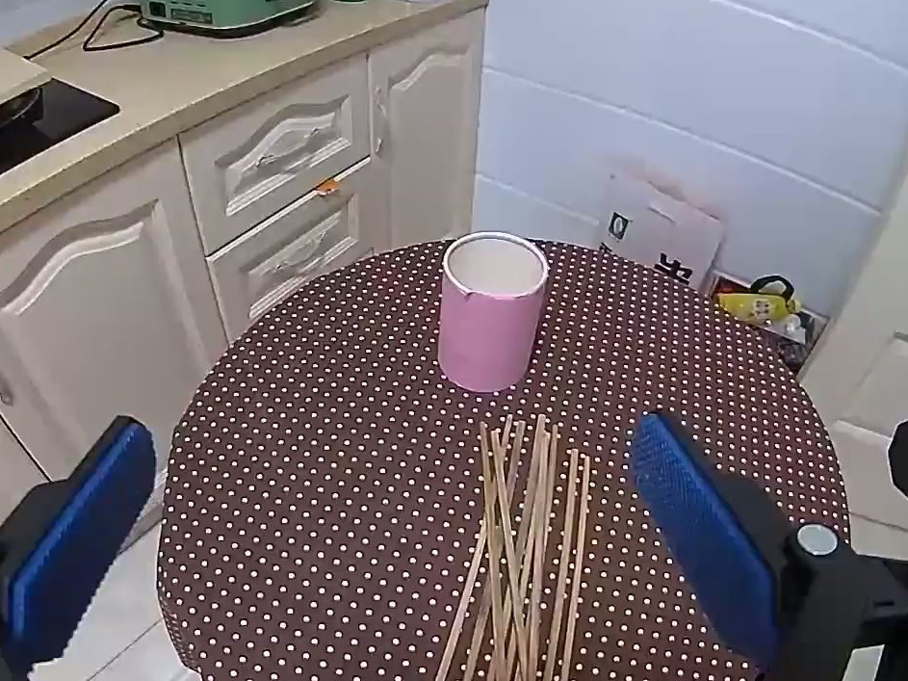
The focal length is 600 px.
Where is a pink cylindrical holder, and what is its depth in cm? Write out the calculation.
Pixel: (498, 345)
Opposite edges: (490, 392), (496, 233)
Size in pixels = sqrt((496 - 490)**2 + (392 - 233)**2) = 159 px
Actual size ~ 12.7 cm
Distance = focal length * actual size / size in pixels = 600 * 12.7 / 159 = 47.9 cm
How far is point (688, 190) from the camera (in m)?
1.135
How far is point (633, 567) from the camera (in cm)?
34.1
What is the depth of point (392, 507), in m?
0.390
